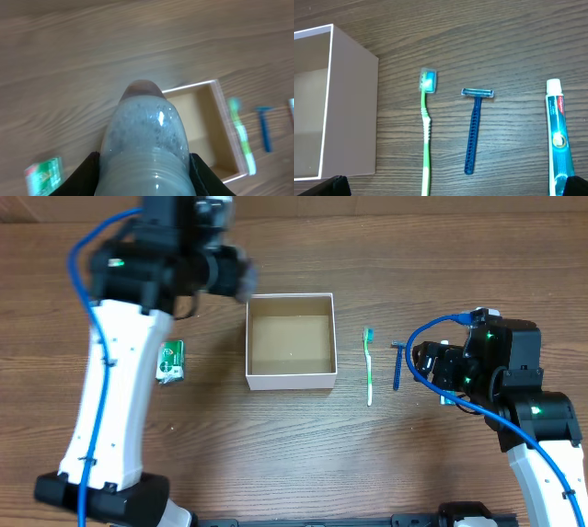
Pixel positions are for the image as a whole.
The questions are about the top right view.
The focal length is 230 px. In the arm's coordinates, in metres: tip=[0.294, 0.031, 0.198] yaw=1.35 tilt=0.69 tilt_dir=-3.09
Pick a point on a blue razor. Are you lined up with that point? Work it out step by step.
Blue razor: at (473, 132)
Spot straight below the gripper: (488, 169)
Offset right in the image ≈ -0.018 m
Offset up in the image ≈ 0.047 m
Image right, in the arm's axes = (cos(yaw), sin(yaw)) = (cos(1.35), sin(1.35)) = (0.219, 0.976)
Image up, in the arm's axes = (-sin(yaw), cos(yaw)) = (-0.976, 0.219)
Move = offset right × image right + offset up × image up = -0.018 × (0.219, 0.976) + 0.047 × (-0.976, 0.219) = (-0.050, -0.007) m
Goal = tip + move = (0.294, 0.031) + (-0.050, -0.007) = (0.244, 0.024) m
Length of the move = √((-0.050)² + (-0.007)²) = 0.050 m
Lined up (within 0.02 m)? 0.050 ≥ 0.02, so no
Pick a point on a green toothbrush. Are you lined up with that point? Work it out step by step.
Green toothbrush: at (426, 139)
Spot straight below the gripper: (488, 169)
Offset right in the image ≈ -0.084 m
Offset up in the image ≈ 0.040 m
Image right, in the arm's axes = (cos(yaw), sin(yaw)) = (cos(1.35), sin(1.35)) = (0.219, 0.976)
Image up, in the arm's axes = (-sin(yaw), cos(yaw)) = (-0.976, 0.219)
Move = offset right × image right + offset up × image up = -0.084 × (0.219, 0.976) + 0.040 × (-0.976, 0.219) = (-0.057, -0.073) m
Goal = tip + move = (0.294, 0.031) + (-0.057, -0.073) = (0.237, -0.042) m
Length of the move = √((-0.057)² + (-0.073)²) = 0.093 m
Lined up (within 0.02 m)? 0.093 ≥ 0.02, so no
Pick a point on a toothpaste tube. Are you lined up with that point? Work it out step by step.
Toothpaste tube: at (559, 142)
Spot straight below the gripper: (488, 169)
Offset right in the image ≈ 0.085 m
Offset up in the image ≈ 0.031 m
Image right, in the arm's axes = (cos(yaw), sin(yaw)) = (cos(1.35), sin(1.35)) = (0.219, 0.976)
Image up, in the arm's axes = (-sin(yaw), cos(yaw)) = (-0.976, 0.219)
Move = offset right × image right + offset up × image up = 0.085 × (0.219, 0.976) + 0.031 × (-0.976, 0.219) = (-0.012, 0.090) m
Goal = tip + move = (0.294, 0.031) + (-0.012, 0.090) = (0.282, 0.121) m
Length of the move = √((-0.012)² + 0.090²) = 0.091 m
Lined up (within 0.02 m)? 0.091 ≥ 0.02, so no
